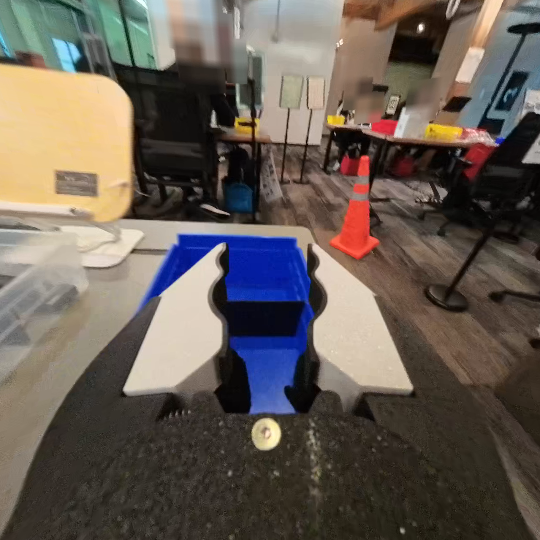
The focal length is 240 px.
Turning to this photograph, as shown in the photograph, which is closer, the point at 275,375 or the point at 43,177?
the point at 275,375

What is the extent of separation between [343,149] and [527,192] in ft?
9.195

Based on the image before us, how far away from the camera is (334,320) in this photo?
0.082 meters

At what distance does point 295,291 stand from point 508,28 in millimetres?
4864

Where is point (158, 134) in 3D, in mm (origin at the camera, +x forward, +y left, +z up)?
(1580, 735, 899)

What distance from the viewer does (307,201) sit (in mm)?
2895

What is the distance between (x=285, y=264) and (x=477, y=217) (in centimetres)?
312.6

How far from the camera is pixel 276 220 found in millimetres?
2379

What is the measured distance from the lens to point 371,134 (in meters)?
2.467

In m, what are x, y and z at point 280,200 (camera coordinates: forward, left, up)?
(2.848, -0.129, 0.829)

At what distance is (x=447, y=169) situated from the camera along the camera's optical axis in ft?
14.057

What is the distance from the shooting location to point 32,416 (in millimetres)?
265

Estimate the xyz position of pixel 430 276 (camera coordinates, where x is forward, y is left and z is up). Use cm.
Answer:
(175.1, -117.4, -4.8)

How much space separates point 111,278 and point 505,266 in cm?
268.2

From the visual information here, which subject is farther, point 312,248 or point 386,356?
point 312,248

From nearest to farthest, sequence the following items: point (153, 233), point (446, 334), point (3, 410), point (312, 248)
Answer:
point (312, 248)
point (3, 410)
point (153, 233)
point (446, 334)

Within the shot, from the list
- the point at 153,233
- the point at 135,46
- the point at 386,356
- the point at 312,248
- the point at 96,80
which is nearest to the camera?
the point at 386,356

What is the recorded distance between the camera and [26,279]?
30.7cm

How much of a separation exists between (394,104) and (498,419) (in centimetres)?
515.0

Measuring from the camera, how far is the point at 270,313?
0.342 meters

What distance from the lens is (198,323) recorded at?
3.17 inches

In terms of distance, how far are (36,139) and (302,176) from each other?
3.823m

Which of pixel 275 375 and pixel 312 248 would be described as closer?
pixel 312 248
